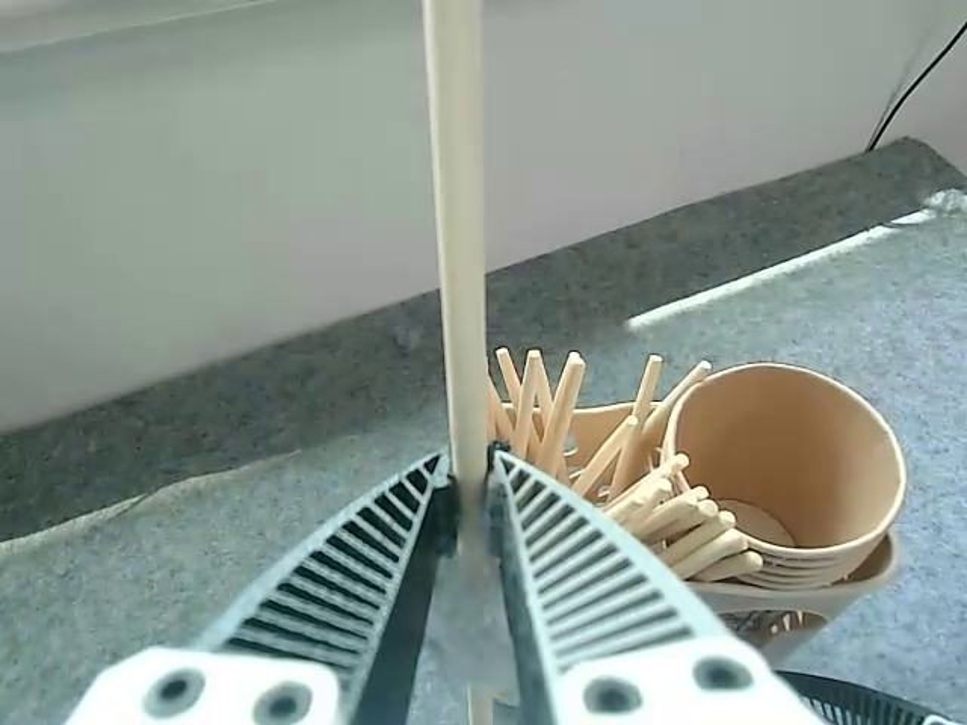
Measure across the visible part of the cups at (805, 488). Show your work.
Physical size: about 7.5 cm
Edges: (738, 367), (851, 572)
Size in pixels = sqrt((851 - 738)^2 + (572 - 367)^2) = 234 px
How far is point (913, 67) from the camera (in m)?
0.595
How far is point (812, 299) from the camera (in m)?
0.524
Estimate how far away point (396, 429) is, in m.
0.458
